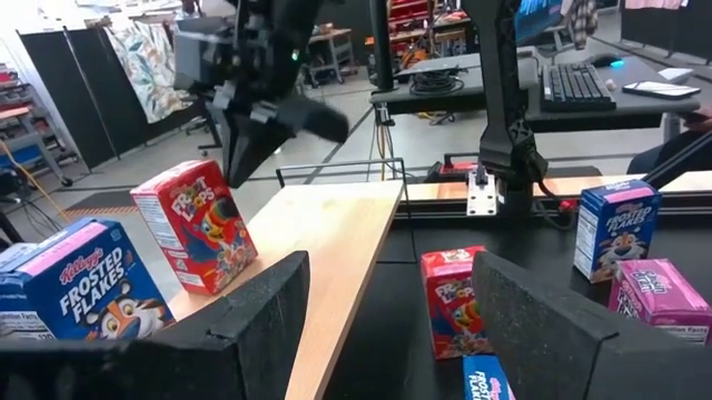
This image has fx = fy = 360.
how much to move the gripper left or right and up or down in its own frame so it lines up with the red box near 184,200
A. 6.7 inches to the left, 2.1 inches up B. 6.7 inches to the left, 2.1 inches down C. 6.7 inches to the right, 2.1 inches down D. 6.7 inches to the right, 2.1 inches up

B.

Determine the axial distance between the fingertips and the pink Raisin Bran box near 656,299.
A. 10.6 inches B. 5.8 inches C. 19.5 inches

B.

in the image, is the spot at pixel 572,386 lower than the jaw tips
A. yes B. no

A.

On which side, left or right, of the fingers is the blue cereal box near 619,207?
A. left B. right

B.

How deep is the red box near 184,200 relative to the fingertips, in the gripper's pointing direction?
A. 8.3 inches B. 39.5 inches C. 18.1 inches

A.

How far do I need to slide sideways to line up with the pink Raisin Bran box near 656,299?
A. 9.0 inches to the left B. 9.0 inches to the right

B.

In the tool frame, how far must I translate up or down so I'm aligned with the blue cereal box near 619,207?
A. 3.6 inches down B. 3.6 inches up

A.

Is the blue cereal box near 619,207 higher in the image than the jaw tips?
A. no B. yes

B.

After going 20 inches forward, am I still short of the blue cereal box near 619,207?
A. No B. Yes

A.

